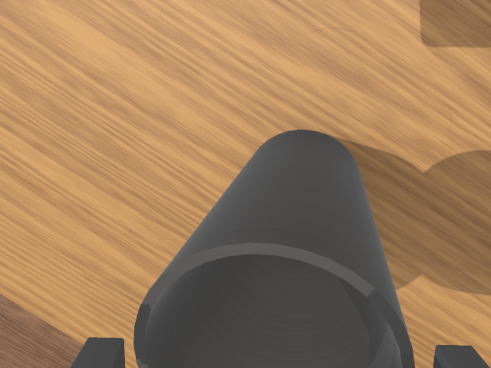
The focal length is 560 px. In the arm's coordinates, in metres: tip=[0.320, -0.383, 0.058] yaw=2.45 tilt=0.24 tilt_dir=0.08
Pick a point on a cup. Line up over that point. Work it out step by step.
Cup: at (275, 294)
Spot straight below the gripper: (310, 175)
Gap right in the picture ≈ -0.009 m
Gap up in the picture ≈ -0.032 m
Picture right, in the arm's axes = (cos(yaw), sin(yaw)) = (cos(2.45), sin(2.45)) = (-0.770, 0.638)
Picture up, in the arm's axes = (-sin(yaw), cos(yaw)) = (-0.638, -0.770)
Move = gap right × picture right + gap up × picture up = -0.009 × (-0.770, 0.638) + (-0.032) × (-0.638, -0.770) = (0.027, 0.019) m
New position = tip + move = (0.320, -0.383) + (0.027, 0.019) = (0.347, -0.364) m
Length of the move = √(0.027² + 0.019²) = 0.033 m
Lined up to begin with (within 0.02 m)? 0.033 ≥ 0.02, so no
